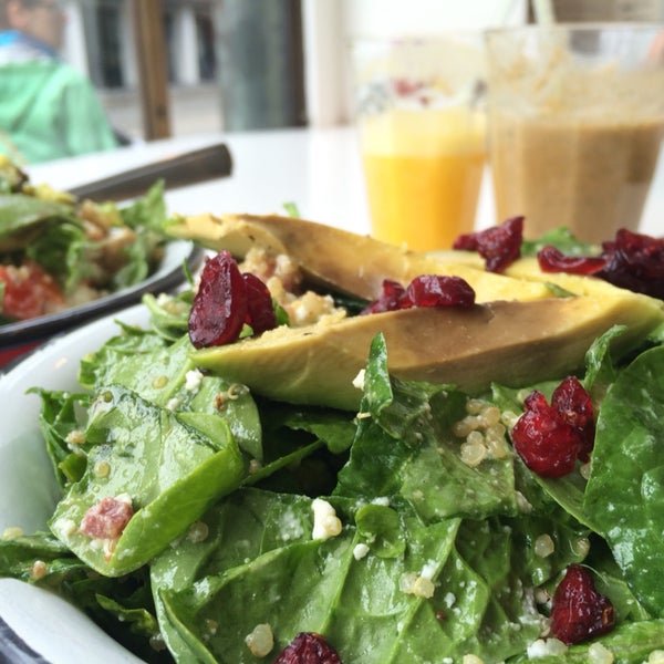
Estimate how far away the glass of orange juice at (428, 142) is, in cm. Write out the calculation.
Opposite edges: (419, 38), (427, 249)
True span ≈ 11.0 cm
Apparent span = √((427 − 419)² + (249 − 38)²) = 211 px
Focal length ≈ 740 px
Distance = focal length × true span ÷ apparent span = 740 × 11.0 ÷ 211 = 38.6 cm
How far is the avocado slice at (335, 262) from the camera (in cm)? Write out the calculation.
Opposite edges: (187, 216), (512, 301)
True span ≈ 8.5 cm
Apparent span = √((512 − 187)² + (301 − 216)²) = 336 px
Distance = focal length × true span ÷ apparent span = 740 × 8.5 ÷ 336 = 18.7 cm
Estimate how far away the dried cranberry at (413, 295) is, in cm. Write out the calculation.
Opposite edges: (363, 311), (475, 303)
True span ≈ 2.4 cm
Apparent span = √((475 − 363)² + (311 − 303)²) = 112 px
Distance = focal length × true span ÷ apparent span = 740 × 2.4 ÷ 112 = 15.9 cm
